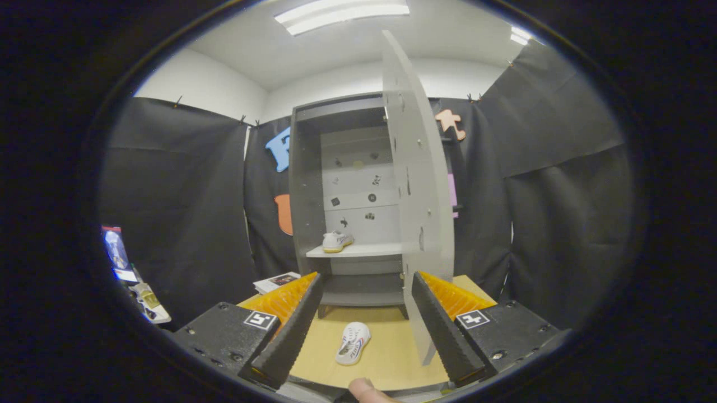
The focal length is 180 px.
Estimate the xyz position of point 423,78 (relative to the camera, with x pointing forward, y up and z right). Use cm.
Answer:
(109.2, 122.6, 50.5)

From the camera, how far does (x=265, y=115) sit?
1494 mm

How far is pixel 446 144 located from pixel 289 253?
126.6cm

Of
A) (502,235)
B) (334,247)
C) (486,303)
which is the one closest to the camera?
(486,303)

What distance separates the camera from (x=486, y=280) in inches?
33.83

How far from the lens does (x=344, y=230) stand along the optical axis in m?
0.823

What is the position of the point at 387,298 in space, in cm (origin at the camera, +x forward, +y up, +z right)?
(55.6, -38.8, 8.4)

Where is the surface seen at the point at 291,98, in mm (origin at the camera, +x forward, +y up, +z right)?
(1459, 1272, -763)

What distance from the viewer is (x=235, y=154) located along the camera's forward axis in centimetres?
101.1

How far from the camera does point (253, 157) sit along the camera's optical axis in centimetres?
111.7

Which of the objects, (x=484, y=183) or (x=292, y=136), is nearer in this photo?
(x=292, y=136)

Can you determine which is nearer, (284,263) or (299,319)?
(299,319)

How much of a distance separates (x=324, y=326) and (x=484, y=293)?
2.321 ft

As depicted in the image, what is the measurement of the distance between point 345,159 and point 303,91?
4.451 ft

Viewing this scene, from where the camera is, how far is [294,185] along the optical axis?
0.606m

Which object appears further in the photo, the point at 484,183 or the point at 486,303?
the point at 484,183

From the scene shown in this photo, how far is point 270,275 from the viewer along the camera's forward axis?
1047 mm

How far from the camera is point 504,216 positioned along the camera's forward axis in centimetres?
83.1

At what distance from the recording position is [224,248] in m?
0.837

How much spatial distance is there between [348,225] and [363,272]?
27.7 cm

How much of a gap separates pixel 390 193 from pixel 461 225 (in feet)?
1.713

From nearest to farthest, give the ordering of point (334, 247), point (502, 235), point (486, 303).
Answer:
point (486, 303) → point (334, 247) → point (502, 235)

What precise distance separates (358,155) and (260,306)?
825 mm
